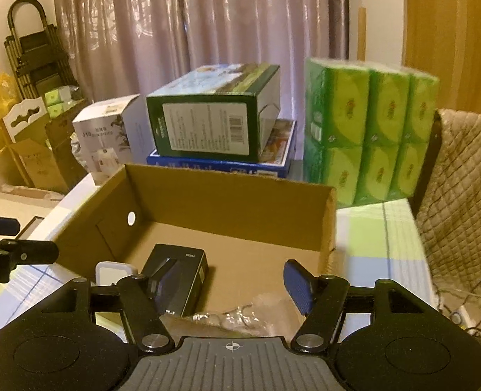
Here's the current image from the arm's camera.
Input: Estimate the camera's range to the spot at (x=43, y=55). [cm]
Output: I'd say 121.1 cm.
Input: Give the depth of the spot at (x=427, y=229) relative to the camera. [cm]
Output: I'd estimate 53.6 cm.
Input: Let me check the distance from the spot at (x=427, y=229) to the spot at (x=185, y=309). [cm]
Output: Approximately 58.8 cm.
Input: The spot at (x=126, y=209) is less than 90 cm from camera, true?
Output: yes
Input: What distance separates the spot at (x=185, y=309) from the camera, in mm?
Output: That's 294 mm.
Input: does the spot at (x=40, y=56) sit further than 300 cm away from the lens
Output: no
